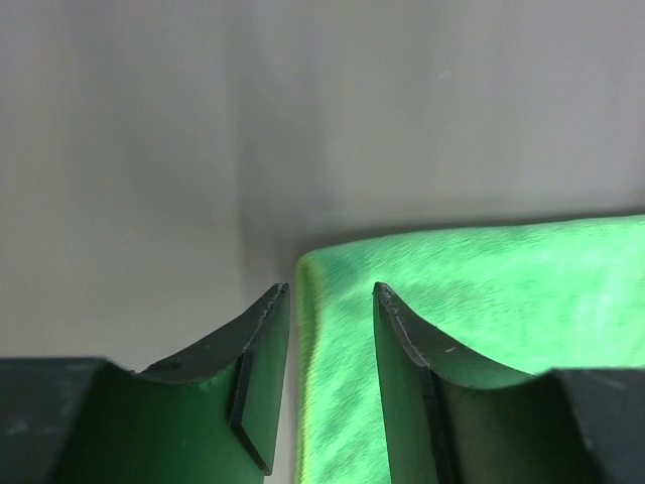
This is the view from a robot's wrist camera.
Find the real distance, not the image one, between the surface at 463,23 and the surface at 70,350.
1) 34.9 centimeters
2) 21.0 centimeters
2

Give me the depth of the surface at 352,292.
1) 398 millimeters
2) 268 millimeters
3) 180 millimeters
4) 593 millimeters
3

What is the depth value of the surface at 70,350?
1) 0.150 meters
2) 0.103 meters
1

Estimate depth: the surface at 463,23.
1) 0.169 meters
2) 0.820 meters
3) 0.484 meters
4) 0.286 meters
1

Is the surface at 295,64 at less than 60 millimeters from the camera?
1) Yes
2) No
2

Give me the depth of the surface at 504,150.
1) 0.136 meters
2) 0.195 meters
2

